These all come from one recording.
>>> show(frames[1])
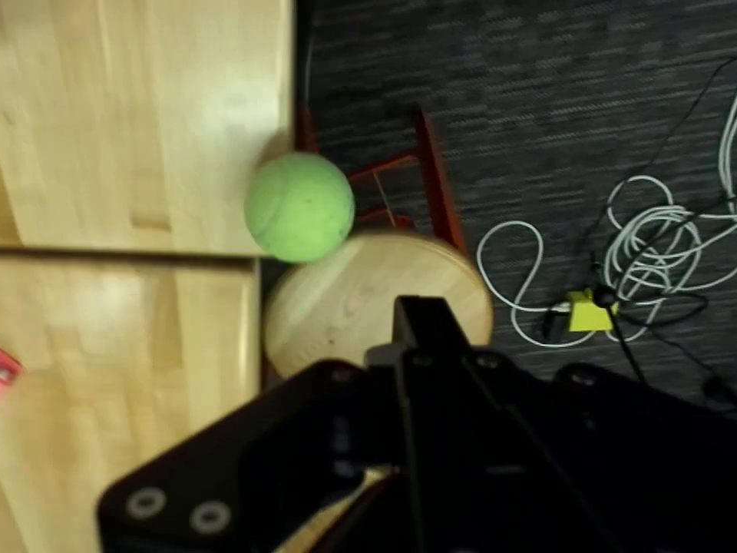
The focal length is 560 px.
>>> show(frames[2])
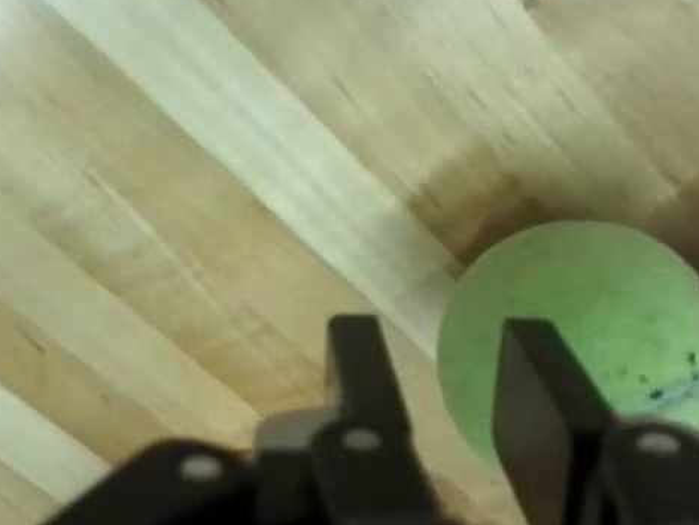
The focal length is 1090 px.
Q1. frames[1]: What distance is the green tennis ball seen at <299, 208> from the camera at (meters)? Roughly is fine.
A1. I'd say 0.34m.

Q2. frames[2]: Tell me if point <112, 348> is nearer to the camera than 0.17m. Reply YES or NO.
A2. NO

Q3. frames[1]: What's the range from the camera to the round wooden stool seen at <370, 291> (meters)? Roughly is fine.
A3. I'd estimate 0.73m.

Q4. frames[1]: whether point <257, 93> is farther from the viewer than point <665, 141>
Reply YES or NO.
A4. NO

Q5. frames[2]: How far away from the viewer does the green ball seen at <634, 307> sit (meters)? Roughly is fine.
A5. 0.24m, roughly.

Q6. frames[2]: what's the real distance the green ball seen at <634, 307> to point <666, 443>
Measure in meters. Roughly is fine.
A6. roughly 0.11m

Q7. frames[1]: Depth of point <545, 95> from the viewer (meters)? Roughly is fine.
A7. The depth is 1.36m.

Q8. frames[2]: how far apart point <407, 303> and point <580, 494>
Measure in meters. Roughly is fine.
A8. Straight line: 0.16m.

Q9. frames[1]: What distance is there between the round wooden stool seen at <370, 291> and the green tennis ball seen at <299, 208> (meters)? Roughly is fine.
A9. 0.40m

